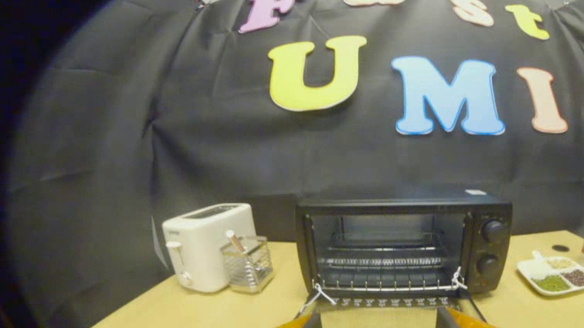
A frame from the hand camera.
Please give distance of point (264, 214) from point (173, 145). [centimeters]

Approximately 48.9 cm

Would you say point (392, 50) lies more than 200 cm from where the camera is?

No

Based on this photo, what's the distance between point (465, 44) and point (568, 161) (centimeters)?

Approximately 64.1 cm

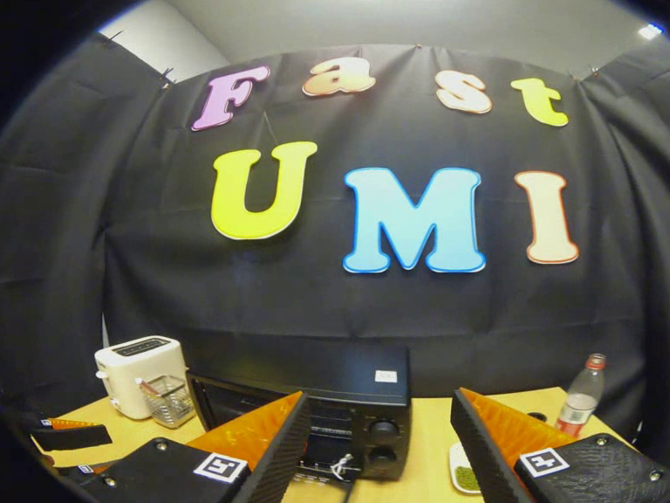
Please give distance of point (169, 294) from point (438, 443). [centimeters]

Approximately 80.3 cm

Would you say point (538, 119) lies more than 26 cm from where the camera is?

Yes

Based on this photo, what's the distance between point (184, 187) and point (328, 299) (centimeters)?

Approximately 60.0 cm

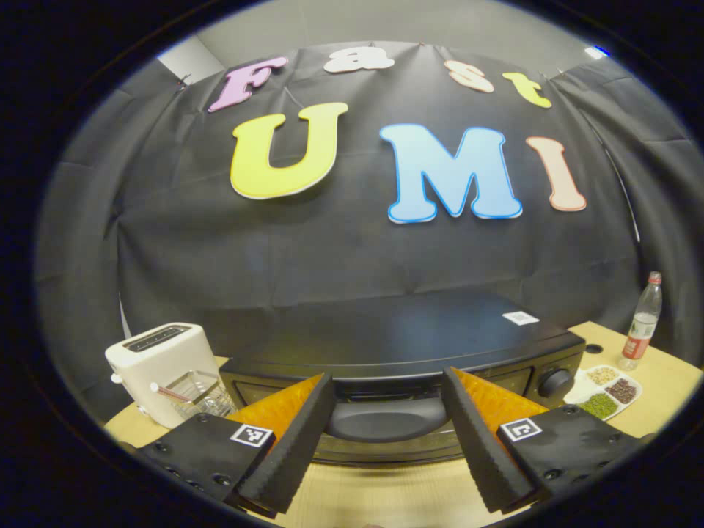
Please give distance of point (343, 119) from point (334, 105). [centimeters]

Approximately 8.0 cm

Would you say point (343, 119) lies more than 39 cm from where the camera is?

Yes

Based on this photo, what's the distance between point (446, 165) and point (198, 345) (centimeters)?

Approximately 73.0 cm

